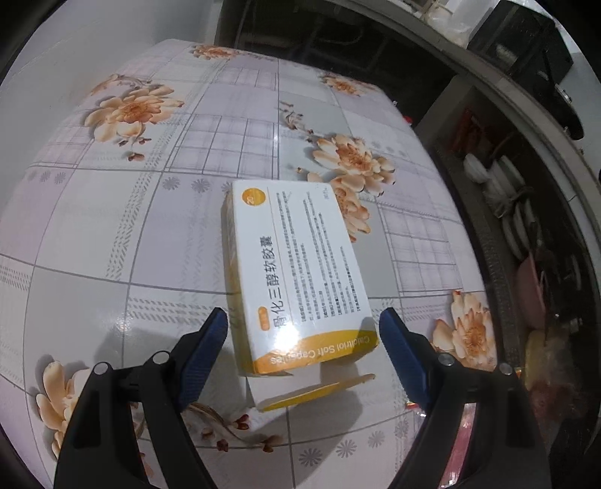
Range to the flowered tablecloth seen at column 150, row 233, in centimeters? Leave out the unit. 13.3
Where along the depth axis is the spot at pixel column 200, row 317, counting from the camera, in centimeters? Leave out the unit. 12.3
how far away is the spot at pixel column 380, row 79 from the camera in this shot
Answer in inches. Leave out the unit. 38.5
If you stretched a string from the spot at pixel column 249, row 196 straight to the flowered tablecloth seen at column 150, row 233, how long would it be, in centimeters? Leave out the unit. 7.4
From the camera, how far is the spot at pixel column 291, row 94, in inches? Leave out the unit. 11.1
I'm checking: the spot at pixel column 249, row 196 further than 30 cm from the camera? no
